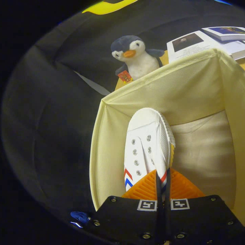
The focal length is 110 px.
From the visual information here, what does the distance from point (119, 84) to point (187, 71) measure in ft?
1.861

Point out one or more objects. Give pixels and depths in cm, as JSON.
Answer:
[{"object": "white canvas shoe", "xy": [146, 143], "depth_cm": 13.9}, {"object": "cream fabric storage box", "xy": [241, 122], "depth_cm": 7.2}, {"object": "plush penguin", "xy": [134, 56], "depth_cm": 27.8}]

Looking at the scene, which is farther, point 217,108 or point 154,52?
point 154,52

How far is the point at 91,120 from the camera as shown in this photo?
847 mm

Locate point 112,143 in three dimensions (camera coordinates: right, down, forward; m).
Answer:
(-0.018, 0.039, 0.185)

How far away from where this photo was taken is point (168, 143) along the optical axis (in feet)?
0.395

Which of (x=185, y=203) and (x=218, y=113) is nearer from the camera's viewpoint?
(x=185, y=203)

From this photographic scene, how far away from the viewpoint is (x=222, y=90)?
106mm

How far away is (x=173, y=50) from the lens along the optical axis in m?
0.277

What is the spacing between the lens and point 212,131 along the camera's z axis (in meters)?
0.168

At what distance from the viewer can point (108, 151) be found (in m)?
0.175

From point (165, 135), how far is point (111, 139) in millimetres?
94

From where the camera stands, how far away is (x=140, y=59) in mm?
291

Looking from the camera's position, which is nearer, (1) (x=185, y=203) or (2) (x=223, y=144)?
(1) (x=185, y=203)

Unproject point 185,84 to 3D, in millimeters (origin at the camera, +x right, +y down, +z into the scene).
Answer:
(76, -58, 120)

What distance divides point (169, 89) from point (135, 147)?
10.3 centimetres

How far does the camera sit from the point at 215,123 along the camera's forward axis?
165 millimetres

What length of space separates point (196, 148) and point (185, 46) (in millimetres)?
352
